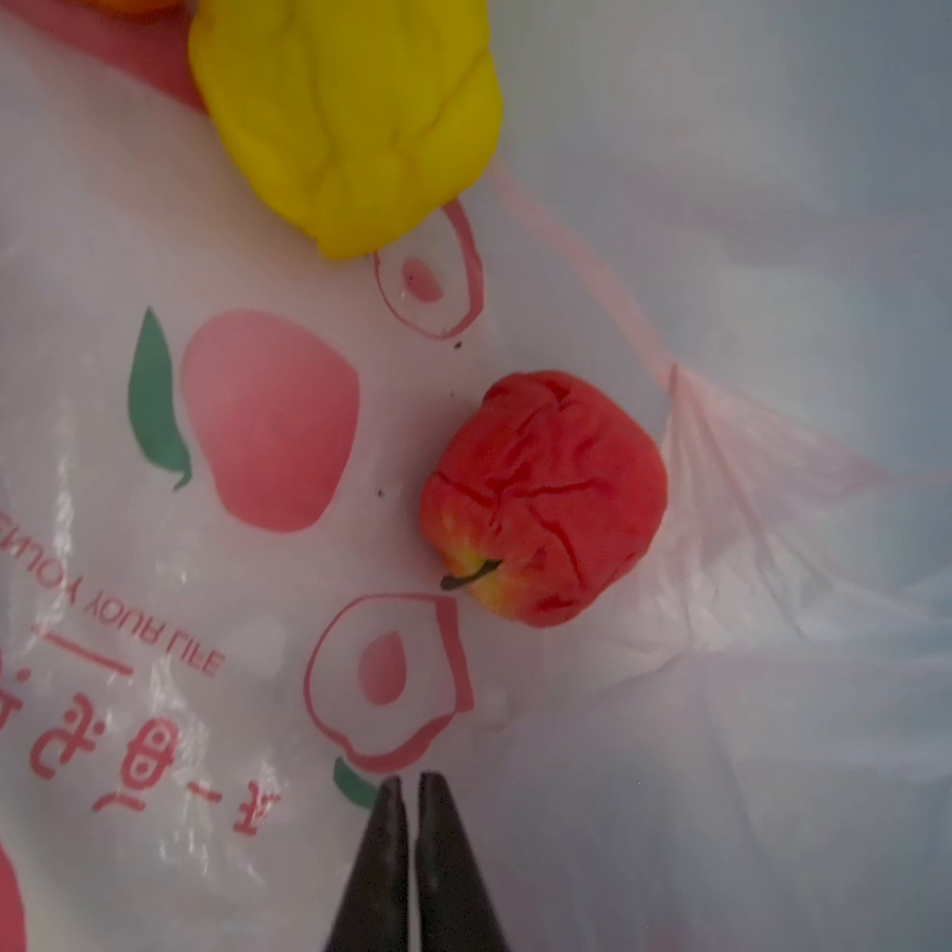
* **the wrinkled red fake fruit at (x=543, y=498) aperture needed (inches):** 2.6
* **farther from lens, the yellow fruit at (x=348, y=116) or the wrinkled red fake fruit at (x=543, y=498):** wrinkled red fake fruit
